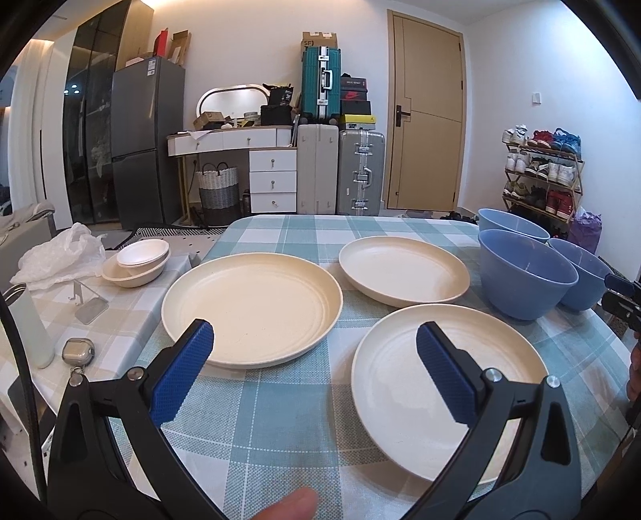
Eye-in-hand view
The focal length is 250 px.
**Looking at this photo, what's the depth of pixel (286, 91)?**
2.02 metres

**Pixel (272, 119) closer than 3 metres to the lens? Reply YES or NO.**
YES

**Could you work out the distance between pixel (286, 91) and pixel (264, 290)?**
2.30 metres

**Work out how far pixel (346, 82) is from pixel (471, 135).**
2.03 metres

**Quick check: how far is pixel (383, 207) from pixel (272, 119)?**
1.82 metres

